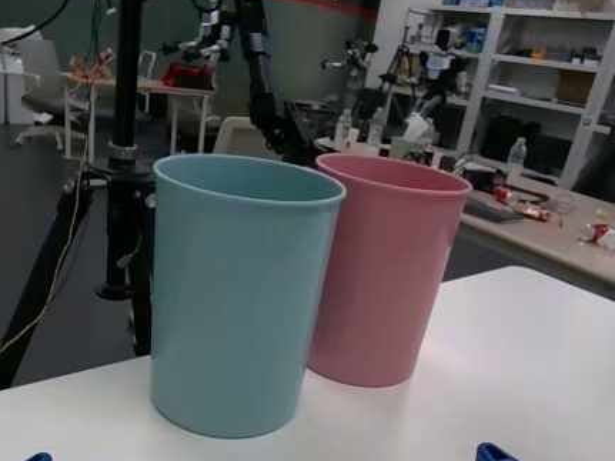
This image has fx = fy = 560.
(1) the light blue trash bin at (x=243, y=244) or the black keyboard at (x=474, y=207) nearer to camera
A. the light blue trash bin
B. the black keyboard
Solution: A. the light blue trash bin
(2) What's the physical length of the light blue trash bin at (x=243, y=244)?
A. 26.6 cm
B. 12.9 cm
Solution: A. 26.6 cm
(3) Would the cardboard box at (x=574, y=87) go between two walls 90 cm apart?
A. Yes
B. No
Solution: A. Yes
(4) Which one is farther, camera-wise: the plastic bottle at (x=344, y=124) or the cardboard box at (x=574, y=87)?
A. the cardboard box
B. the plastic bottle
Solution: A. the cardboard box
